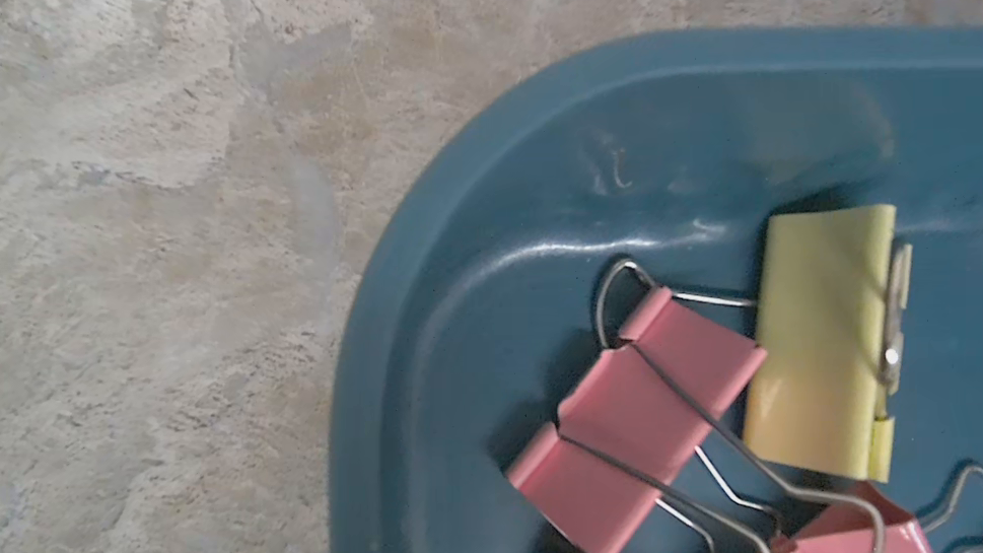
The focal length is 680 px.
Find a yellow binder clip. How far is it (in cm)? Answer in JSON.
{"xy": [838, 260], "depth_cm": 13.2}
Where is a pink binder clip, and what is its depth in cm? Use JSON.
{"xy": [621, 412], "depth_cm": 13.4}
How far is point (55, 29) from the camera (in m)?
0.130
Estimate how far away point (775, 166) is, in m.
0.125
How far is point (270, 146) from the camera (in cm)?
13.6
